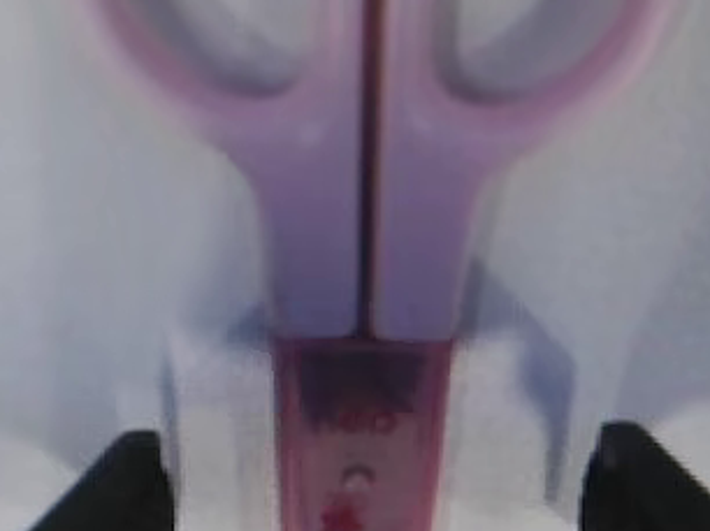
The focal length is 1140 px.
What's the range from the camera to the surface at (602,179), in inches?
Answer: 4.4
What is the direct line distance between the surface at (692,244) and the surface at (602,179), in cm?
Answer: 1.2
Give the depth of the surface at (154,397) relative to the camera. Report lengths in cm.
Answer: 12.4
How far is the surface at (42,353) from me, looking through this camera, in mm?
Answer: 122
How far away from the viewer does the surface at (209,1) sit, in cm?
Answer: 10.4
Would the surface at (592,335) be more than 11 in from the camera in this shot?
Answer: No.
